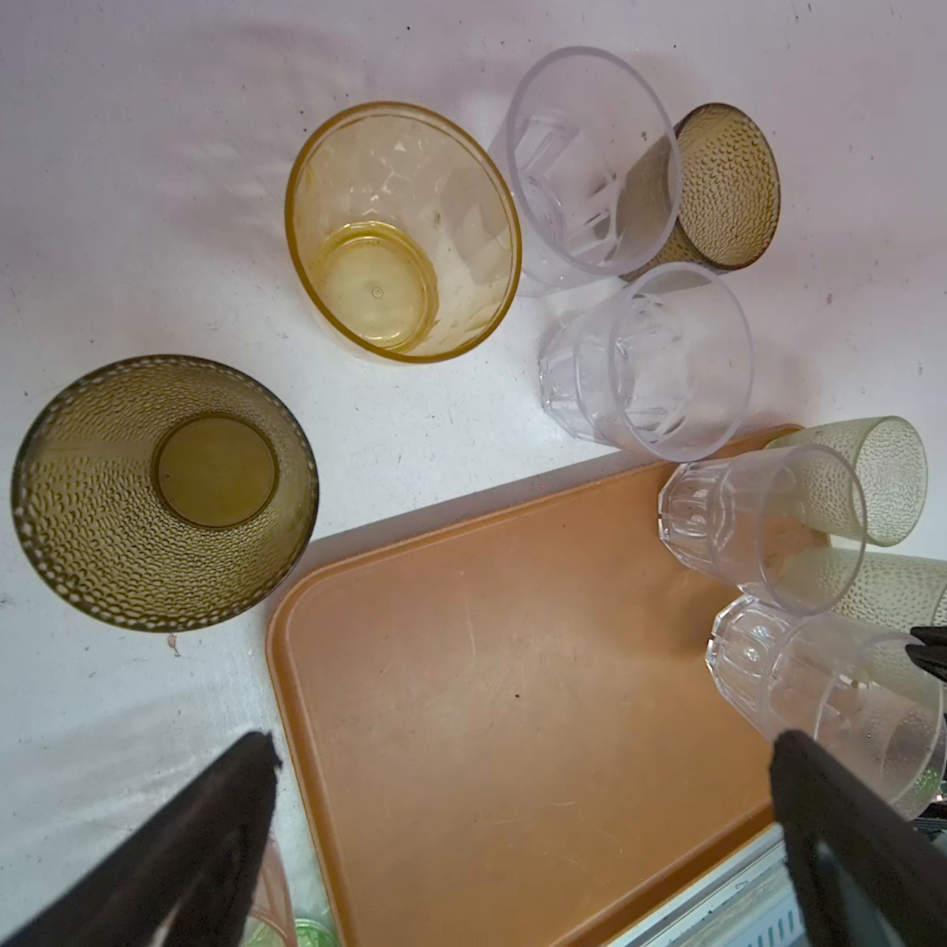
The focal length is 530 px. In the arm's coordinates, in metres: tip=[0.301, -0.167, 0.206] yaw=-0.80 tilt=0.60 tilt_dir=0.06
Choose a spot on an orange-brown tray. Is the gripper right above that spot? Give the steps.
Orange-brown tray: at (531, 767)
Where the gripper would land: (362, 566)
Offset right in the picture ≈ 0.096 m
Offset up in the picture ≈ -0.121 m
Picture right, in the arm's axes = (cos(yaw), sin(yaw)) = (cos(-0.80), sin(-0.80)) = (0.697, -0.717)
Picture up, in the arm's axes = (-sin(yaw), cos(yaw)) = (0.717, 0.697)
Move = offset right × picture right + offset up × picture up = 0.096 × (0.697, -0.717) + (-0.121) × (0.717, 0.697) = (-0.020, -0.153) m
Goal = tip + move = (0.301, -0.167) + (-0.020, -0.153) = (0.281, -0.320) m
Distance to move = √((-0.020)² + (-0.153)²) = 0.154 m
Lined up (within 0.02 m)? 0.154 ≥ 0.02, so no
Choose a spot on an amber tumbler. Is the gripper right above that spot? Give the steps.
Amber tumbler: at (163, 468)
Where the gripper would land: (362, 566)
Offset right in the picture ≈ -0.083 m
Offset up in the picture ≈ 0.048 m
Picture right, in the arm's axes = (cos(yaw), sin(yaw)) = (cos(-0.80), sin(-0.80)) = (0.697, -0.717)
Picture up, in the arm's axes = (-sin(yaw), cos(yaw)) = (0.717, 0.697)
Move = offset right × picture right + offset up × picture up = -0.083 × (0.697, -0.717) + 0.048 × (0.717, 0.697) = (-0.023, 0.093) m
Goal = tip + move = (0.301, -0.167) + (-0.023, 0.093) = (0.278, -0.074) m
Distance to move = √((-0.023)² + 0.093²) = 0.096 m
Lined up (within 0.02 m)? 0.096 ≥ 0.02, so no
